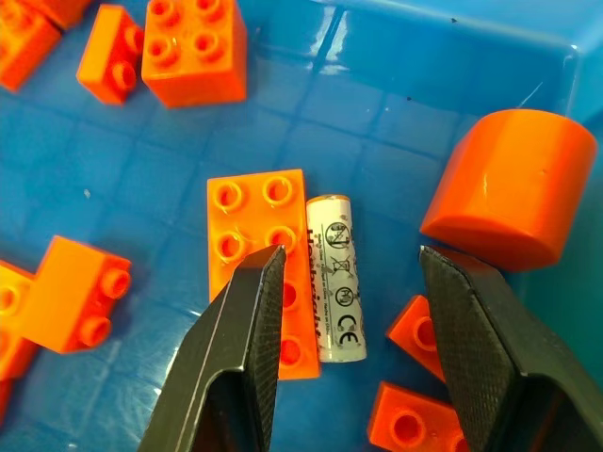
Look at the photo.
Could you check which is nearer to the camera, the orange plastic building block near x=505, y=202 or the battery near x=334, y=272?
The orange plastic building block
